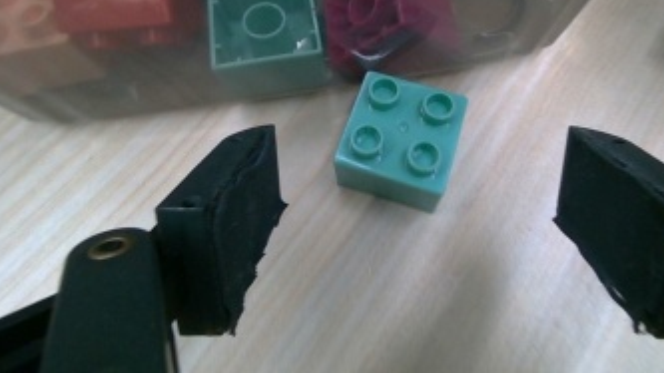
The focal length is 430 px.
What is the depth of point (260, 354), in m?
0.115
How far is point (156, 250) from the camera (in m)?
0.065
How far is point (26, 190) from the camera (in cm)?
13.4
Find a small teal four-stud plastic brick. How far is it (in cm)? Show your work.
Position in the image: (399, 138)
Edges: (382, 196), (417, 83)
Size in pixels = sqrt((417 - 382)^2 + (196 - 83)^2) = 118 px
Real size: about 3.5 cm
Distance from the camera = focal length * real size / size in pixels = 430 * 3.5 / 118 = 12.8 cm
